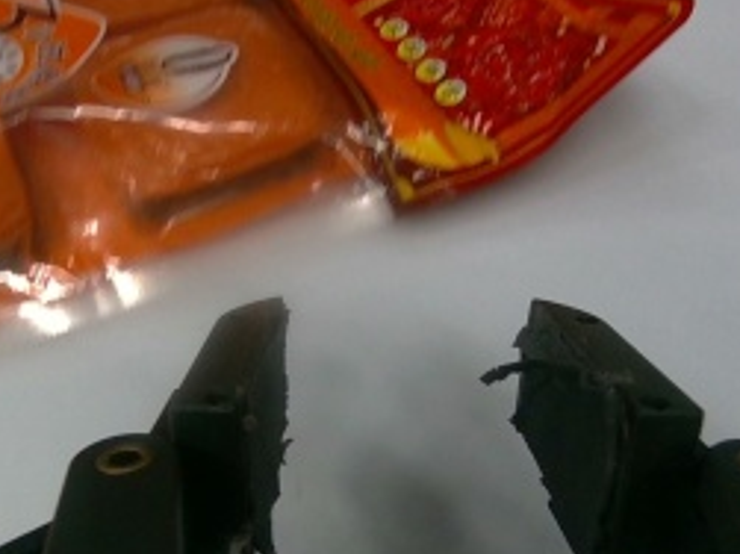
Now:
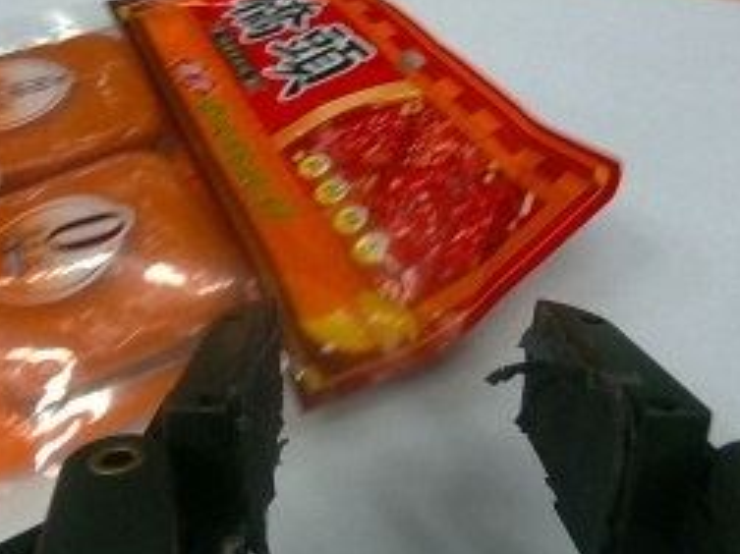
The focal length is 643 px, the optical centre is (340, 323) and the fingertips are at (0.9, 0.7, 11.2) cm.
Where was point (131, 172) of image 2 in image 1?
[231, 19]
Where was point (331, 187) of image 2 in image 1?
[411, 45]
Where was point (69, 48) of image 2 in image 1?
out of view
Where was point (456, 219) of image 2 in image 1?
[531, 64]
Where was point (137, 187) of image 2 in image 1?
[238, 30]
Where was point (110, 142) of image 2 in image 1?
out of view
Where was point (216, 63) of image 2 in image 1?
out of view
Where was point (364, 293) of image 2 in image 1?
[448, 124]
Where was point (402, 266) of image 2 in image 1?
[481, 106]
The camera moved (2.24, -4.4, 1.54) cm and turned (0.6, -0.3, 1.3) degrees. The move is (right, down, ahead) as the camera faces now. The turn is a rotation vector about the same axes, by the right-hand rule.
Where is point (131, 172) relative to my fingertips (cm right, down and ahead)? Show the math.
In image 1: (231, 19)
Lens distortion: small
With the camera's turn undone = (231, 19) rotated by (-0.6, 0.3, -1.3) degrees = (228, 30)
Disparity in y = 30 - 172 = -142 px
Pixels from centre = 30 - 323 = -293 px
Depth = (focal length * move down - pixels from centre * move ahead) / disparity = (643 * (-4.4) - (-293) * 1.54) / (-142) = (-2829.2 - (-451.22)) / (-142) = -2377.98 / (-142) = 16.7 cm
Right of the camera = (x - centre x) * depth / focal length = (131 - 340) * 16.7 / 643 = -5.4 cm
Down from the camera = (y - centre y) * depth / focal length = (172 - 323) * 16.7 / 643 = -3.9 cm
From the fingertips = (right, down, depth) - fingertips = (-5.4, -3.9, 16.7) - (0.9, 0.7, 11.2) = (-6.3, -4.6, 5.5) cm
Would the fingertips close on that exact spot? no
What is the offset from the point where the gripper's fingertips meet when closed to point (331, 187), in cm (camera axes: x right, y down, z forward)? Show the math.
In image 1: (411, 45)
Lens distortion: small
With the camera's turn undone = (411, 45) rotated by (-0.6, 0.3, -1.3) degrees = (408, 51)
Disparity in y = 51 - 187 = -136 px
Pixels from centre = 51 - 323 = -272 px
Depth = (focal length * move down - pixels from centre * move ahead) / disparity = (643 * (-4.4) - (-272) * 1.54) / (-136) = (-2829.2 - (-418.88)) / (-136) = -2410.32 / (-136) = 17.7 cm
Right of the camera = (x - centre x) * depth / focal length = (331 - 340) * 17.7 / 643 = -0.2 cm
Down from the camera = (y - centre y) * depth / focal length = (187 - 323) * 17.7 / 643 = -3.7 cm
From the fingertips = (right, down, depth) - fingertips = (-0.2, -3.7, 17.7) - (0.9, 0.7, 11.2) = (-1.1, -4.4, 6.5) cm
Would the fingertips close on that exact spot? no
